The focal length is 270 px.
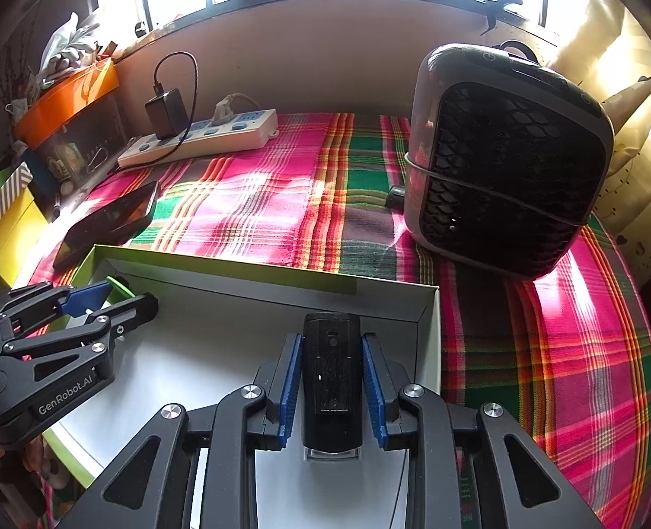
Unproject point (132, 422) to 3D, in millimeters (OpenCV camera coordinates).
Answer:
(-115, 92, 105)

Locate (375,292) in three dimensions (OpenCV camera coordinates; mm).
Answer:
(24, 13, 124)

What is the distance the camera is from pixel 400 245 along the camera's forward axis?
0.575ft

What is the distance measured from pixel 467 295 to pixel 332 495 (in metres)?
0.136

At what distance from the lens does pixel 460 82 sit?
0.278 feet

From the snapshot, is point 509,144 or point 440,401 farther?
point 509,144

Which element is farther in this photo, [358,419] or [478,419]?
[358,419]

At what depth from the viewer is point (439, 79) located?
0.301 ft

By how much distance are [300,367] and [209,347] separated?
6.3 cm

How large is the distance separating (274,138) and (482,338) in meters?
0.301

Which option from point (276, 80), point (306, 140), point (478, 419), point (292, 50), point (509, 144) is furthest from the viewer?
point (276, 80)

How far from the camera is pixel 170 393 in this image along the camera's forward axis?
0.389 feet

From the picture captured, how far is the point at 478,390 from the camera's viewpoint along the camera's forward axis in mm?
112

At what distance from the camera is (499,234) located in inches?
4.88

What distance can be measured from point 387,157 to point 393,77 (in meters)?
0.193

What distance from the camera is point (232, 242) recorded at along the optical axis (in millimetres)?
188

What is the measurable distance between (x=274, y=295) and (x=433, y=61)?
0.491ft

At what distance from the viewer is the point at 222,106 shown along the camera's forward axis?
28.5 centimetres

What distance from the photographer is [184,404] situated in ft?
0.378

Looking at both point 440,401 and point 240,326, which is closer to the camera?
point 440,401

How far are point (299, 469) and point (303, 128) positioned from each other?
1.138 feet

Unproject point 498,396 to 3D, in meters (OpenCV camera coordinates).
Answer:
(0.093, 0.071, 0.108)

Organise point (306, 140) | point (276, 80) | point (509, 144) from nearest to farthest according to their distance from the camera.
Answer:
1. point (509, 144)
2. point (306, 140)
3. point (276, 80)
